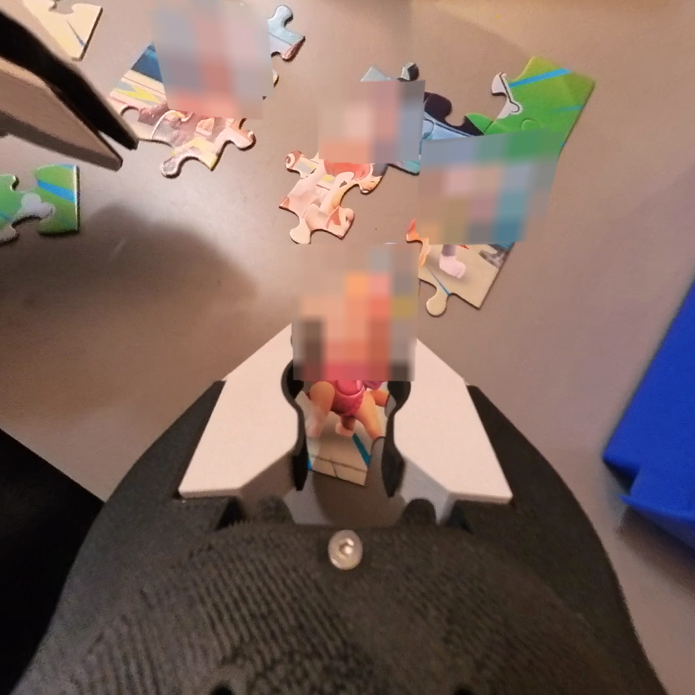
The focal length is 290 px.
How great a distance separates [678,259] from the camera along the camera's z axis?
0.168 metres

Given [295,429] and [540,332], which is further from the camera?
[540,332]

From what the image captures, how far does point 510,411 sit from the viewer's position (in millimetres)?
156

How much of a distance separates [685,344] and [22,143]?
395 millimetres

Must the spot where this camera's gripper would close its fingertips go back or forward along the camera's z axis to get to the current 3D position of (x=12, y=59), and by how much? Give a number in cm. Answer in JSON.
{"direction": "back", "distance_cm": 5.2}

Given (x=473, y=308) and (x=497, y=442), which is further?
(x=473, y=308)

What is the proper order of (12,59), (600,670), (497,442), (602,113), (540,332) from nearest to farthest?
(600,670)
(497,442)
(12,59)
(540,332)
(602,113)

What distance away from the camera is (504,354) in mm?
161

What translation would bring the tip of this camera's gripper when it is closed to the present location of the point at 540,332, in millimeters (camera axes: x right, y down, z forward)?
(108, 6, 10)

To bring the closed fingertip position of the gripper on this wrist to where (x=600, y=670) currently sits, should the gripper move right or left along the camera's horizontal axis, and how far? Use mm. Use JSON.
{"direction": "right", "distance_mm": 33}

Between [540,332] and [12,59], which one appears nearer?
[12,59]

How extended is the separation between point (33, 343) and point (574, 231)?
1.043ft

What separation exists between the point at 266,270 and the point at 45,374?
0.441ft

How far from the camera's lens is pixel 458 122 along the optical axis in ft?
0.608

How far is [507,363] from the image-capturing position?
0.160 m

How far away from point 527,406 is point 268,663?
0.523ft

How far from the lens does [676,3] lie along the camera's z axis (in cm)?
19.8

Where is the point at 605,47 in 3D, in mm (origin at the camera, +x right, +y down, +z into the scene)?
(171, -199, 193)

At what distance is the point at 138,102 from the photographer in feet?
0.623

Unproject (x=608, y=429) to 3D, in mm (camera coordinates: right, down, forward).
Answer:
(138, 43, 154)

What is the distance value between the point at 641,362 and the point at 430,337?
11.5 cm

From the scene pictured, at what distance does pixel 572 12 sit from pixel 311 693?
13.89 inches

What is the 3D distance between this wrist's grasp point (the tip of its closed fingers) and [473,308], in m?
0.073

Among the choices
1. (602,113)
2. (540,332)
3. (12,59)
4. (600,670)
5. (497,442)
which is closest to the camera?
(600,670)

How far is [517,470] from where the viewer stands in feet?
0.219

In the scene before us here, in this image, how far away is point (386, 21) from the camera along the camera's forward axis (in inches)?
7.83

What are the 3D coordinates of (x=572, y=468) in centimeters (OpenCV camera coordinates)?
(11.6, 6.3, 15.1)
